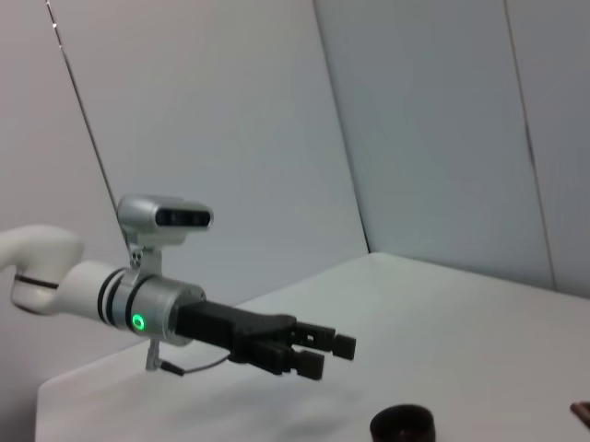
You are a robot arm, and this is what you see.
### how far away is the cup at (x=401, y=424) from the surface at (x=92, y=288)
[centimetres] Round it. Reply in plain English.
Best guess: 30 cm.

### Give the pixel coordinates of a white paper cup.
I don't see any white paper cup in this image.

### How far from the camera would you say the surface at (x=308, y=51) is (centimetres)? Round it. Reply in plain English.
The camera is 94 cm from the surface at (x=308, y=51).

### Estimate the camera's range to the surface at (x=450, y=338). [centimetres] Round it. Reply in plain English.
62 cm.

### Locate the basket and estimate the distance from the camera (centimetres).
No basket in view, so I can't say.

